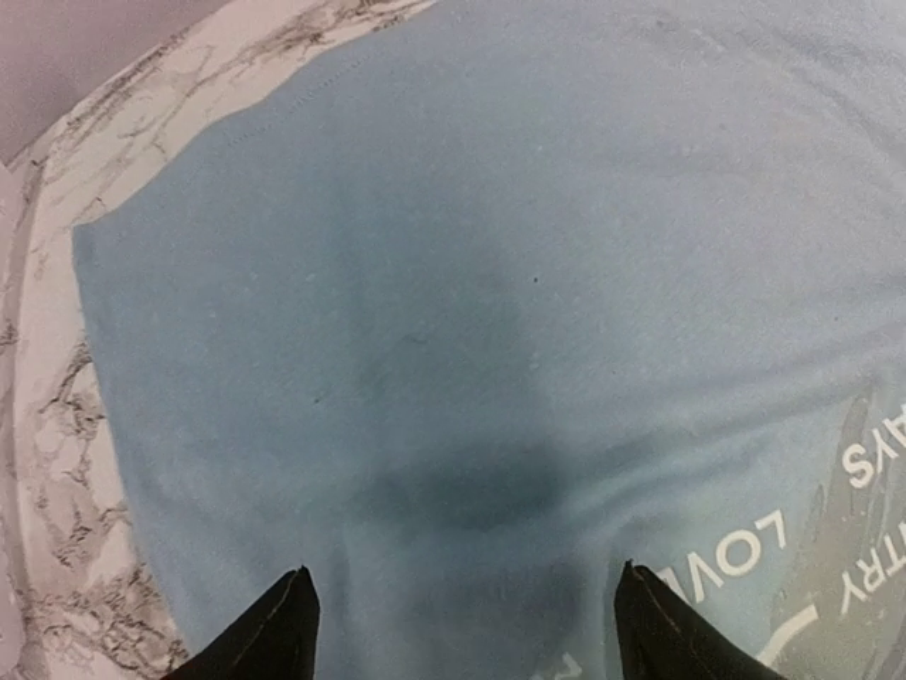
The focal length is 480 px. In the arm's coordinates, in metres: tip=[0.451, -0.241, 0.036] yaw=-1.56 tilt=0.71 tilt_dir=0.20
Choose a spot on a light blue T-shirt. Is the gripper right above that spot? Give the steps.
Light blue T-shirt: pixel (524, 305)
Where the gripper would land: (479, 577)
Gap right in the image ≈ 0.014 m
Gap up in the image ≈ 0.072 m
Image right, in the arm's axes = (cos(yaw), sin(yaw)) = (cos(-1.56), sin(-1.56)) = (0.011, -1.000)
Image up, in the arm's axes = (-sin(yaw), cos(yaw)) = (1.000, 0.011)
Move = gap right × image right + gap up × image up = 0.014 × (0.011, -1.000) + 0.072 × (1.000, 0.011) = (0.072, -0.013) m
New position = tip + move = (0.451, -0.241) + (0.072, -0.013) = (0.523, -0.254) m
Length of the move = √(0.072² + (-0.013)²) = 0.073 m
Lined up (within 0.02 m)? 0.073 ≥ 0.02, so no
